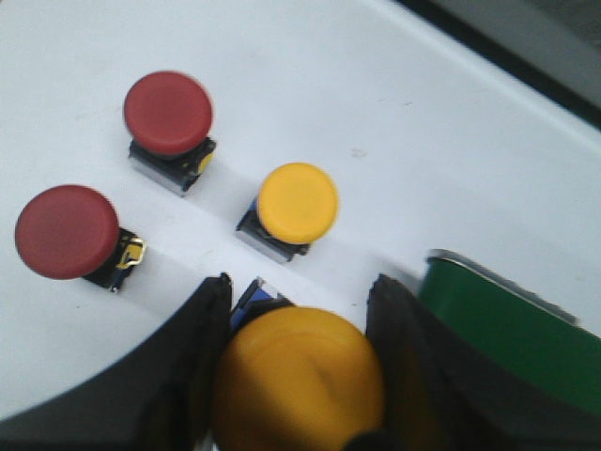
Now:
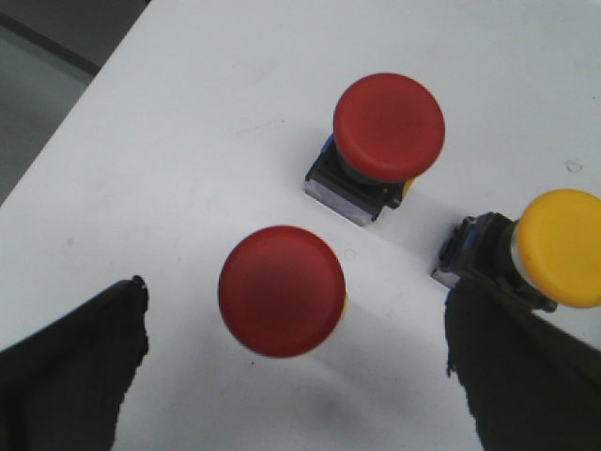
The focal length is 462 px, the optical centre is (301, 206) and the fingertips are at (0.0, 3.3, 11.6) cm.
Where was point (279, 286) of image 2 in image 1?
[60, 227]
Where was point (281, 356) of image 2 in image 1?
[61, 277]
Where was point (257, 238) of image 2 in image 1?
[48, 193]
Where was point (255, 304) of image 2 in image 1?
[40, 240]
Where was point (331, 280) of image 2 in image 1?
[104, 223]
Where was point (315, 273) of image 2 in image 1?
[90, 218]
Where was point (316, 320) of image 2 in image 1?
[87, 251]
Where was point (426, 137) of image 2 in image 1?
[193, 120]
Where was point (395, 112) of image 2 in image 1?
[170, 101]
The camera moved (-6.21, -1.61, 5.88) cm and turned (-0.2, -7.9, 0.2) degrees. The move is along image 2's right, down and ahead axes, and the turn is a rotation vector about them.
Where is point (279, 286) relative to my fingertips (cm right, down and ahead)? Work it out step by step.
Same point in image 1: (60, 227)
Lens distortion: small
With the camera's turn undone = (60, 227) rotated by (0.2, 7.9, -0.2) degrees = (136, 225)
Disparity in x = 136 − 279 = -143 px
Pixels from centre = 136 − 301 = -165 px
Depth = (focal length × move right − pixels from centre × move ahead) ÷ disparity = (462 × (-6.21) − (-165) × 5.88) ÷ (-143) = (-2869.02 − (-970.2)) ÷ (-143) = -1898.82 ÷ (-143) = 13.3 cm
Right of the camera = (x − centre x) × depth ÷ focal length = (279 − 301) × 13.3 ÷ 462 = -0.6 cm
Down from the camera = (y − centre y) × depth ÷ focal length = (286 − 206) × 13.3 ÷ 462 = 2.3 cm
From the fingertips = (right, down, depth) − fingertips = (-0.6, 2.3, 13.3) − (0.0, 3.3, 11.6) = (-0.6, -1.0, 1.7) cm
Would the fingertips close on that exact spot? no
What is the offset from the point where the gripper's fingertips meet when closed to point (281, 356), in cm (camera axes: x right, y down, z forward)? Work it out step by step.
Same point in image 1: (61, 277)
Lens distortion: small
With the camera's turn undone = (61, 277) rotated by (0.2, 7.9, -0.2) degrees = (137, 272)
Disparity in x = 137 − 281 = -144 px
Pixels from centre = 137 − 301 = -164 px
Depth = (focal length × move right − pixels from centre × move ahead) ÷ disparity = (462 × (-6.21) − (-164) × 5.88) ÷ (-144) = (-2869.02 − (-964.32)) ÷ (-144) = -1904.7 ÷ (-144) = 13.2 cm
Right of the camera = (x − centre x) × depth ÷ focal length = (281 − 301) × 13.2 ÷ 462 = -0.6 cm
Down from the camera = (y − centre y) × depth ÷ focal length = (356 − 206) × 13.2 ÷ 462 = 4.3 cm
From the fingertips = (right, down, depth) − fingertips = (-0.6, 4.3, 13.2) − (0.0, 3.3, 11.6) = (-0.6, 1.0, 1.6) cm
Would the fingertips close on that exact spot? maybe
